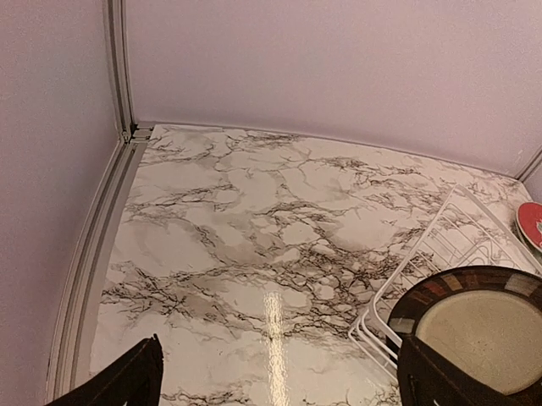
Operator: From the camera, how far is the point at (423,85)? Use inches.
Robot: 20.1 inches
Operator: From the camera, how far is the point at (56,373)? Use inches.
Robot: 9.2 inches
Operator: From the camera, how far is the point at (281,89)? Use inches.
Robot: 20.3 inches
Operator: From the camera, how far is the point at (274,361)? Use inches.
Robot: 11.7 inches
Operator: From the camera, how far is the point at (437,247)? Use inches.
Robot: 18.1 inches
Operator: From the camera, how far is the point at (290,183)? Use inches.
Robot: 19.1 inches
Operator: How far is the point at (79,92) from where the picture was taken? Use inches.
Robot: 13.2 inches
